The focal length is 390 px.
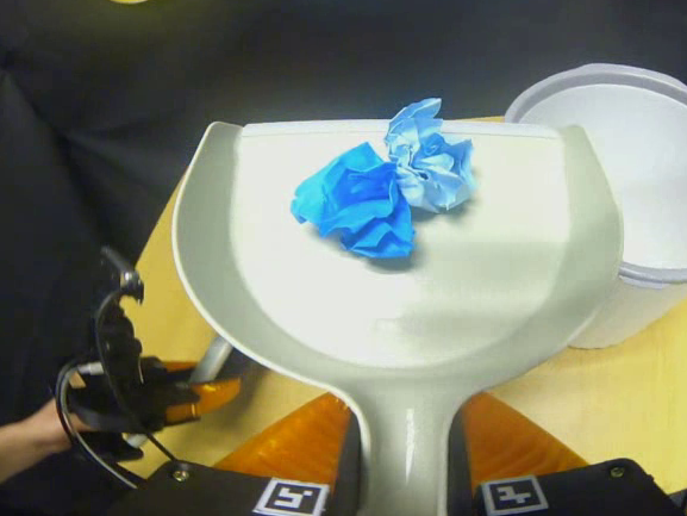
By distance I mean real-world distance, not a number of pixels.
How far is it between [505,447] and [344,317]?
9.1cm

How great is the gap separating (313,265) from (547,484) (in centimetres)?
13.5

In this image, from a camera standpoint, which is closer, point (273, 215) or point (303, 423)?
point (303, 423)

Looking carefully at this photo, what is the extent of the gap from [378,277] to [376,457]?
0.292ft

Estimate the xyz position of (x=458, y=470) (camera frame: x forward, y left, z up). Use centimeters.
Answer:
(8.3, -2.7, -6.5)

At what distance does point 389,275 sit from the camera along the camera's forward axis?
166 millimetres

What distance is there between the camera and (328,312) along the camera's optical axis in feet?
0.542

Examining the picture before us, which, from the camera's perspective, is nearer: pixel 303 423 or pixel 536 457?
pixel 536 457

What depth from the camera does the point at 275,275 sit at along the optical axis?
17.4cm

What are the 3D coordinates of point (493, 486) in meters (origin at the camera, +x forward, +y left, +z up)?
(0.069, -0.031, -0.062)

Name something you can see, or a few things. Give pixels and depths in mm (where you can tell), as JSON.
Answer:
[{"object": "white garbage bin", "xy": [664, 178]}, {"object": "dustpan", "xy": [395, 271], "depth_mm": 166}]

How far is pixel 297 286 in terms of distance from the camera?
171 mm

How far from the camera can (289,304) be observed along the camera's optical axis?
168mm

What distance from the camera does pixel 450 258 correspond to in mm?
163

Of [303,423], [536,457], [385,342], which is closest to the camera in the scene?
[536,457]

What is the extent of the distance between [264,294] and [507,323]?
10.8 cm

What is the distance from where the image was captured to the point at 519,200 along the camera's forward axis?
162mm

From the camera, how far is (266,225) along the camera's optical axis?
0.181m
